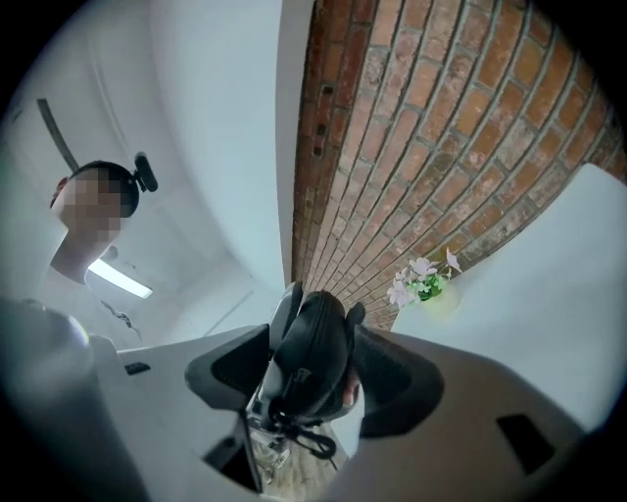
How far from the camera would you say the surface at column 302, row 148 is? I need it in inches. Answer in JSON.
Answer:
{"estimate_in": 18.6}
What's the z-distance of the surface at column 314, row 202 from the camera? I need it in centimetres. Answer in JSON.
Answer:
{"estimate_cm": 62.4}
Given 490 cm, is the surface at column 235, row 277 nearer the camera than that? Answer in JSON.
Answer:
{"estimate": true}
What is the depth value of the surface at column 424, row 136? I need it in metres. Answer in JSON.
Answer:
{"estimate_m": 0.235}
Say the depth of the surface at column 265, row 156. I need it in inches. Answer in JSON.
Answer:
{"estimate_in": 16.3}
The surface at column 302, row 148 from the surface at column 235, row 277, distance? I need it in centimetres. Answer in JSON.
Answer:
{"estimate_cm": 272.0}
